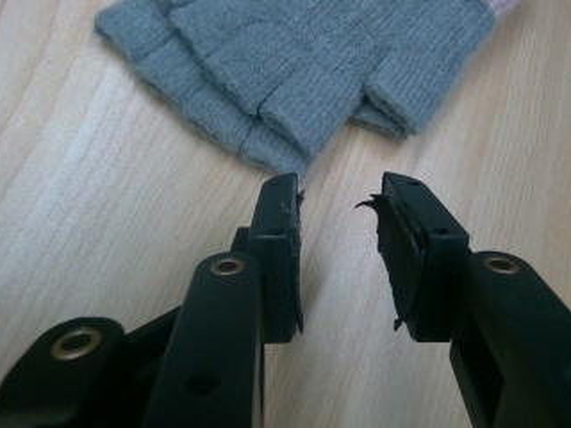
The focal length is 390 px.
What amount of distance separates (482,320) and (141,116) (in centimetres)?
12.5

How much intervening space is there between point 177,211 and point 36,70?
70mm

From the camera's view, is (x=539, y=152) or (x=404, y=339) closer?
(x=404, y=339)

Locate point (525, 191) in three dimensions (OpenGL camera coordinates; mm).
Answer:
(102, 9, -156)

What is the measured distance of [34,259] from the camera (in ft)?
0.399

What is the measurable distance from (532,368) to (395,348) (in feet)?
0.277

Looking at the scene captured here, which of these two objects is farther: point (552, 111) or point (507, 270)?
point (552, 111)

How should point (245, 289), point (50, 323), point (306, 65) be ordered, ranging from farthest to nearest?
point (306, 65)
point (50, 323)
point (245, 289)

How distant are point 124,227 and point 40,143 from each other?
0.040 m

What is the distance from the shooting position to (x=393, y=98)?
0.143 metres

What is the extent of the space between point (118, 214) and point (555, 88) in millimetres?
199

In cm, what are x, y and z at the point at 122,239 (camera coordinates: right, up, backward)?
(-5.2, -0.8, -12.7)

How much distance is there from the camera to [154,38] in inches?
5.56

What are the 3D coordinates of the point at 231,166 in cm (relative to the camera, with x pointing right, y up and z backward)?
(-1.9, 1.7, -13.9)

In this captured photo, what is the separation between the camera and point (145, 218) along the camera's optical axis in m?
0.130

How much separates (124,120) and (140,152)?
0.044 feet

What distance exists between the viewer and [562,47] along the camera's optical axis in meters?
0.184

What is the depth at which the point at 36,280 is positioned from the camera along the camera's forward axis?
0.394 ft

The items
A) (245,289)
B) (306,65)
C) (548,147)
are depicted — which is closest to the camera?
(245,289)

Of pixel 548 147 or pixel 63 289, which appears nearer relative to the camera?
pixel 63 289

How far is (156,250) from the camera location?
12.8cm

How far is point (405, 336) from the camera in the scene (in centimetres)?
13.2

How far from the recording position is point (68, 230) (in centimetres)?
12.5
